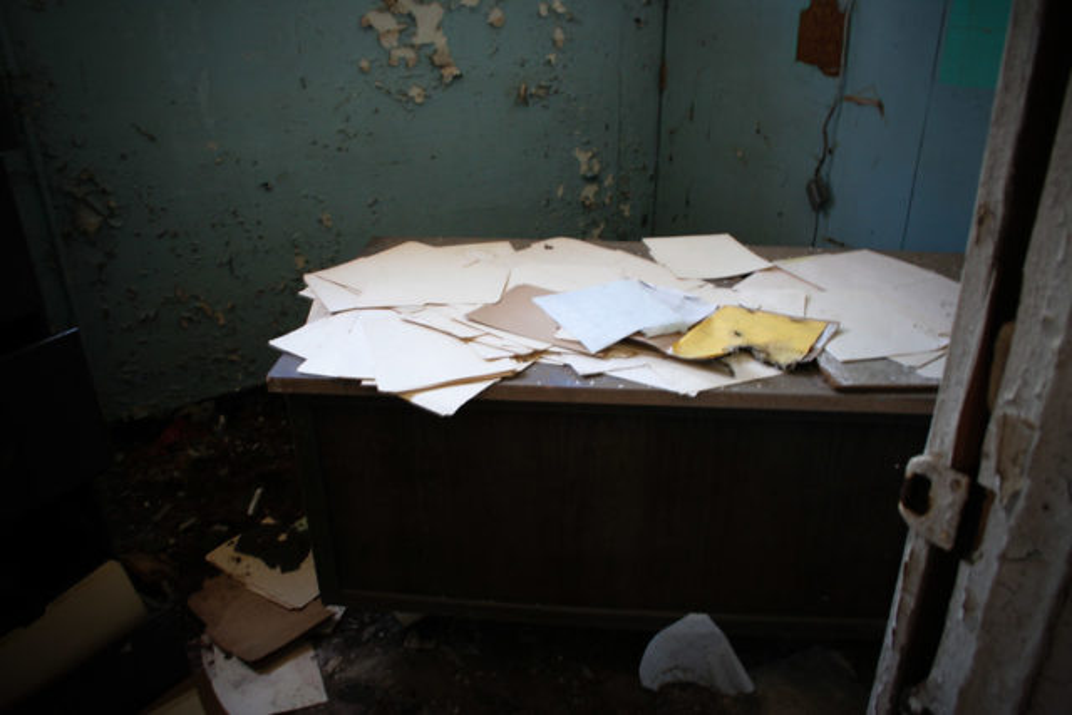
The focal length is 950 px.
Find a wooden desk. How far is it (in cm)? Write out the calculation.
Pixel: (610, 501)
Opposite edges: (309, 491), (891, 506)
Span in the image = √((891 − 309)² + (506 − 491)²) = 582 px
Actual span ≈ 112.0 cm
Distance from the camera = focal length × actual span ÷ span in the image = 950 × 112.0 ÷ 582 = 182.8 cm
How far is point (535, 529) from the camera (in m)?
1.867
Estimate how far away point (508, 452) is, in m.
1.798
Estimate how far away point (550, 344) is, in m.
1.801
